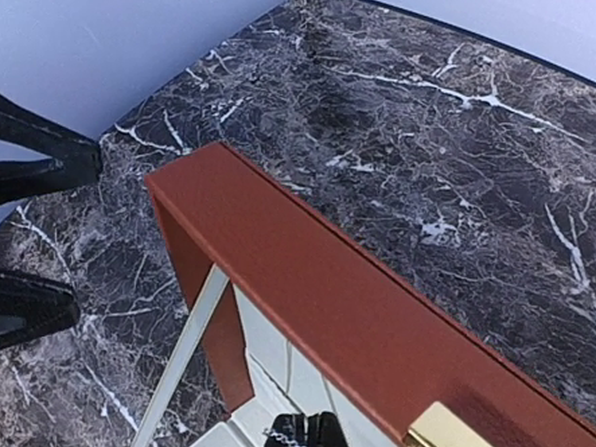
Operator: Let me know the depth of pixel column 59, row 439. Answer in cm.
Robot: 31.6 cm
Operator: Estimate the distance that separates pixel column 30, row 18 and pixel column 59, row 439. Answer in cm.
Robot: 44.9 cm
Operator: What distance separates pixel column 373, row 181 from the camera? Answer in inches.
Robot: 15.4 in
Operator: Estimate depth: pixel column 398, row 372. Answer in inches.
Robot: 3.3 in
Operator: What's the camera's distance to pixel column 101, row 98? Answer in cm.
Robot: 56.4 cm
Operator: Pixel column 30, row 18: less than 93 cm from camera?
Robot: Yes
